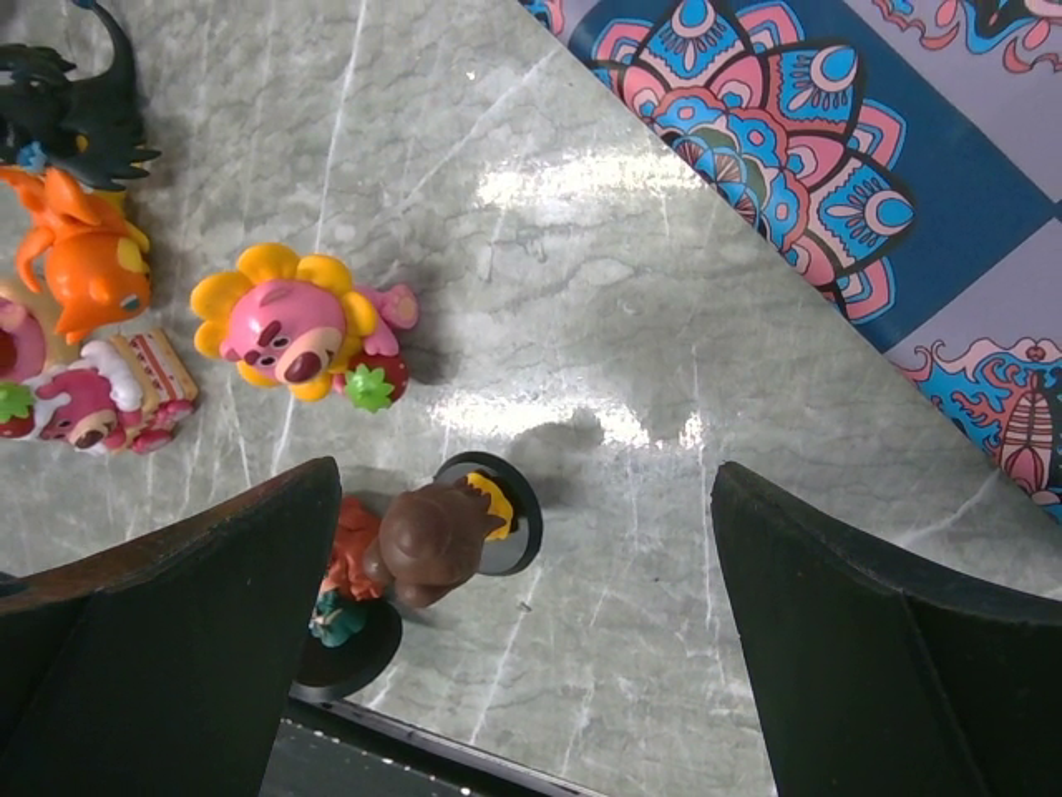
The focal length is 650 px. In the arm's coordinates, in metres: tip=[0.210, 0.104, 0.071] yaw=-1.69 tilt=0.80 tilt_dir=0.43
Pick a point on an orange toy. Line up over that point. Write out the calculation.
Orange toy: at (93, 264)
Where the gripper would land: (625, 415)
Gap right in the image ≈ -0.219 m
Gap up in the image ≈ 0.045 m
Image right, in the arm's axes = (cos(yaw), sin(yaw)) = (cos(-1.69), sin(-1.69)) = (-0.119, -0.993)
Image up, in the arm's axes = (-sin(yaw), cos(yaw)) = (0.993, -0.119)
Move = gap right × image right + gap up × image up = -0.219 × (-0.119, -0.993) + 0.045 × (0.993, -0.119) = (0.071, 0.212) m
Target = tip + move = (0.210, 0.104) + (0.071, 0.212) = (0.281, 0.316) m
Distance to move = √(0.071² + 0.212²) = 0.224 m
Lined up already (within 0.02 m)? 0.224 ≥ 0.02, so no
